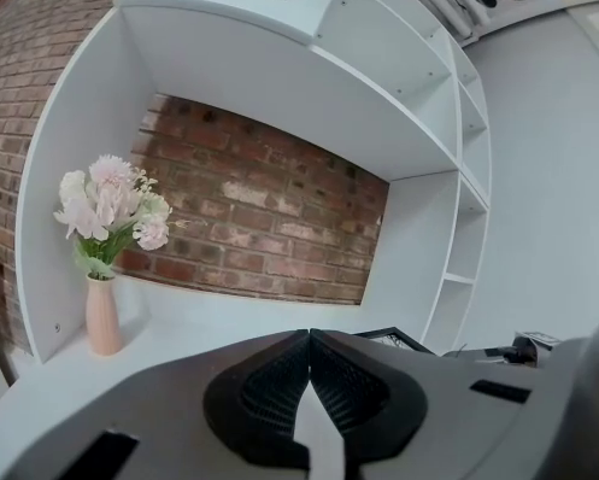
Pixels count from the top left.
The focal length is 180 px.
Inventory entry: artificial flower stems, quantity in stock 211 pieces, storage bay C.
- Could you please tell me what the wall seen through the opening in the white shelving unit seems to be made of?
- It seems to be made of reddish-brown bricks.
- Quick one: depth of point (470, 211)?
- 471 millimetres
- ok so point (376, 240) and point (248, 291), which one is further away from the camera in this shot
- point (376, 240)
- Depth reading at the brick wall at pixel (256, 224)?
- 477 millimetres
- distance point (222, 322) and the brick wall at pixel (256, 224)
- 257 millimetres
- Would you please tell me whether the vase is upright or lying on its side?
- It is upright.
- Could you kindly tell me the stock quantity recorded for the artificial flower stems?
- The recorded stock quantity is 211 pieces.
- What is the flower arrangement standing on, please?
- It is standing on a white, flat surface within a white shelving unit.
